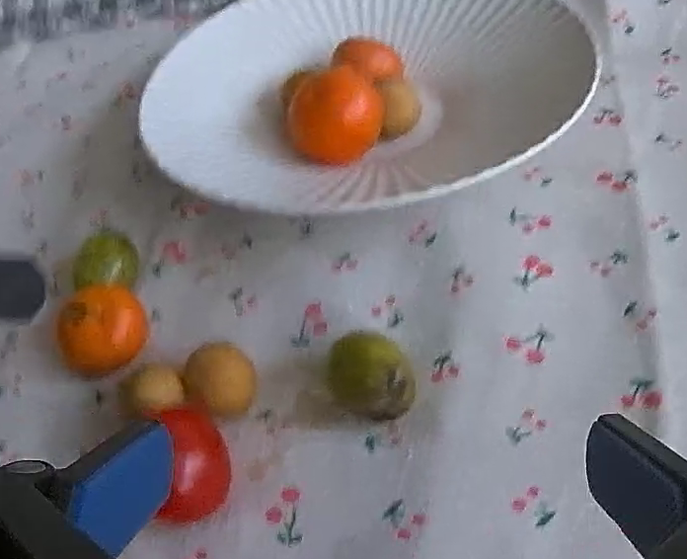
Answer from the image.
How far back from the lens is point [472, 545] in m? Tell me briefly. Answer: The camera is separated from point [472, 545] by 0.206 m.
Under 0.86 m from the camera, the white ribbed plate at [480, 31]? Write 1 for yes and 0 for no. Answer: 1
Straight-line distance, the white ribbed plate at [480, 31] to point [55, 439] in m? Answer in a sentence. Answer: As the crow flies, the white ribbed plate at [480, 31] to point [55, 439] is 0.278 m.
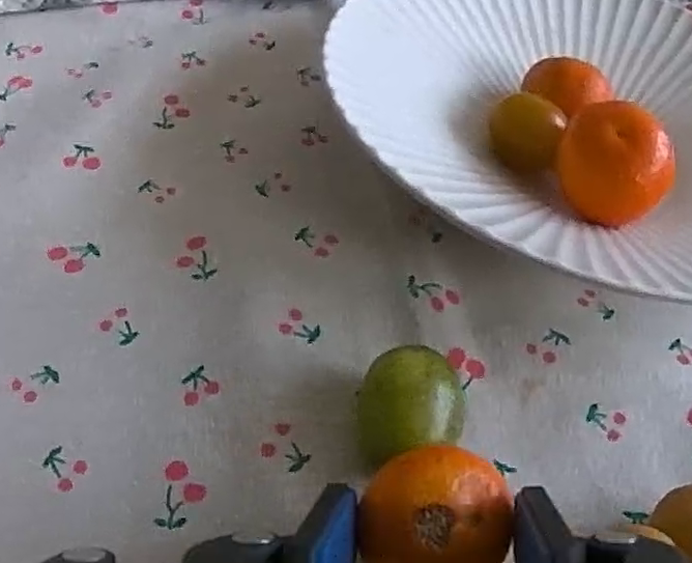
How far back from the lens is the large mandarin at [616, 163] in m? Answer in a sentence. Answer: The camera is separated from the large mandarin at [616, 163] by 0.237 m.
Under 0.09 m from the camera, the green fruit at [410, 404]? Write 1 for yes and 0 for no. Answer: 0
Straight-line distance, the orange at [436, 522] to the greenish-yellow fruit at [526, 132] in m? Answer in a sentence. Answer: As the crow flies, the orange at [436, 522] to the greenish-yellow fruit at [526, 132] is 0.168 m.
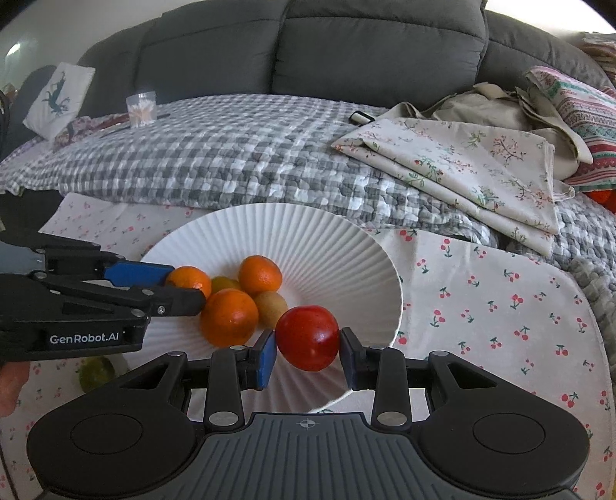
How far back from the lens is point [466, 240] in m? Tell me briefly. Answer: The camera is separated from point [466, 240] by 0.264 m.
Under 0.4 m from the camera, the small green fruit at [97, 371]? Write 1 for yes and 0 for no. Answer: 1
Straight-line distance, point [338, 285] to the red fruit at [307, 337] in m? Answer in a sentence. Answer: As the crow flies, point [338, 285] to the red fruit at [307, 337] is 0.104 m.
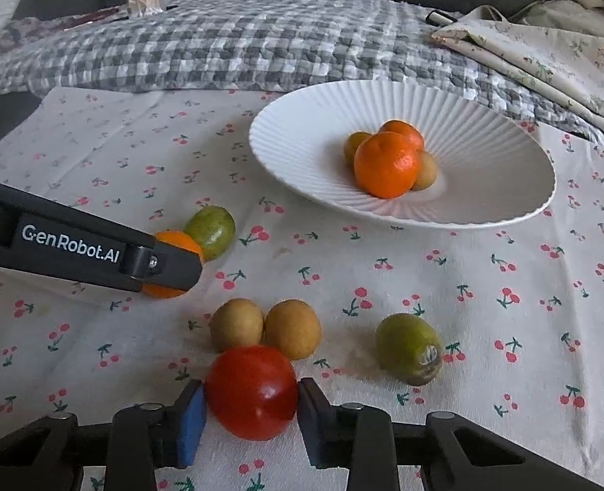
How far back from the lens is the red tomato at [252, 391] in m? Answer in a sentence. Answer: The camera is separated from the red tomato at [252, 391] by 0.123 m.
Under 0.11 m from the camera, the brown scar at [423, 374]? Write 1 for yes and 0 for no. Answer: 0
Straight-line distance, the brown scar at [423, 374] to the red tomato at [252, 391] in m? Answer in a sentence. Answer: As the crow flies, the brown scar at [423, 374] to the red tomato at [252, 391] is 0.078 m.
